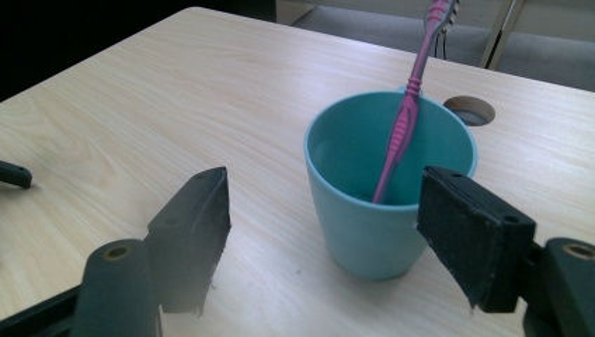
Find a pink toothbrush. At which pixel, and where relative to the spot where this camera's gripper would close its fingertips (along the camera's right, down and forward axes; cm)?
(409, 118), offset (5.7, -3.6, 6.7)

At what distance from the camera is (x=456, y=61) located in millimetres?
1484

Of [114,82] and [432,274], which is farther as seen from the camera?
[114,82]

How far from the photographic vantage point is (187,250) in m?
0.07

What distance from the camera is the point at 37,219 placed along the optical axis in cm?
28.3

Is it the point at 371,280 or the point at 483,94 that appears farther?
the point at 483,94

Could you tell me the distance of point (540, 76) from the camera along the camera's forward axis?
52.95 inches

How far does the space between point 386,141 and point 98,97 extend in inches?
15.80

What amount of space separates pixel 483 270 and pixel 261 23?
21.00 inches

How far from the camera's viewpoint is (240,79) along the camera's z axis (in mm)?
406

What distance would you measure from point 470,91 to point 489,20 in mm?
1178

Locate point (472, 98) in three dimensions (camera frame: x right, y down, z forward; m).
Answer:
(0.191, -0.075, 0.331)

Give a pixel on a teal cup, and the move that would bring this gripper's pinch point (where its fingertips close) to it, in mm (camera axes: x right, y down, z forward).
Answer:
[372, 232], offset (29, 25, 39)

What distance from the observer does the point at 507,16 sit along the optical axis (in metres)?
1.18

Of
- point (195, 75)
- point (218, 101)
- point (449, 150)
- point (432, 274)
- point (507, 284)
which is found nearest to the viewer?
point (507, 284)

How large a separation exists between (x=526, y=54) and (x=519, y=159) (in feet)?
5.22

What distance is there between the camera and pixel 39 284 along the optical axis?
0.24 meters

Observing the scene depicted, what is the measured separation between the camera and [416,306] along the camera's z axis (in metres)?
0.20

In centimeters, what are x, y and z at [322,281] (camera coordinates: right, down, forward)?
(1.8, 8.0, 21.5)
